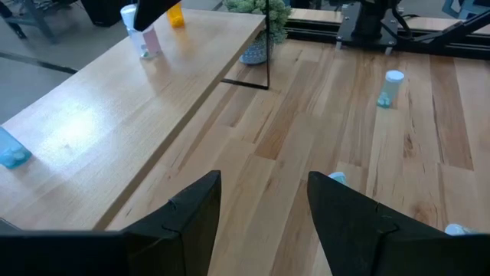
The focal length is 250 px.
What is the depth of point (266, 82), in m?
0.521
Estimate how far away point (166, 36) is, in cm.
37.9
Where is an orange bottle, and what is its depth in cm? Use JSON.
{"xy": [174, 12], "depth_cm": 39.5}
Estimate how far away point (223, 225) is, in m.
0.326
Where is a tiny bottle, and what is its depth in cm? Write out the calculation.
Location: (393, 79)
Endpoints: (385, 107), (396, 70)
Span in the image = sqrt((396 - 385)^2 + (107 - 70)^2) = 39 px
Physical span: about 6.5 cm
Distance = focal length * physical span / span in the image = 250 * 6.5 / 39 = 41.7 cm
